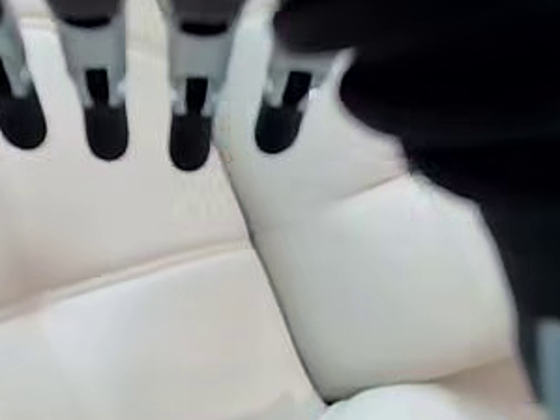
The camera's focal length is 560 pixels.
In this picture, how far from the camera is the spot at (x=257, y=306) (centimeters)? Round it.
52 centimetres.

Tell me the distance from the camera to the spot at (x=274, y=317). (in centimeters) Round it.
54 centimetres.

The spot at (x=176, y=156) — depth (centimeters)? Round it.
21 centimetres.

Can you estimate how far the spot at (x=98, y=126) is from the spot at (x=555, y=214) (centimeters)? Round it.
13 centimetres.

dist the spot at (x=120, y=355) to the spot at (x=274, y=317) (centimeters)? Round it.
20 centimetres.

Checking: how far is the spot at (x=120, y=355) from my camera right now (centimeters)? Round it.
37 centimetres.

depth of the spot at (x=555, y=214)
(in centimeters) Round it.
7 centimetres.

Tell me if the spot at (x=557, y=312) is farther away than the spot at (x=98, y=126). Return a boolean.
False

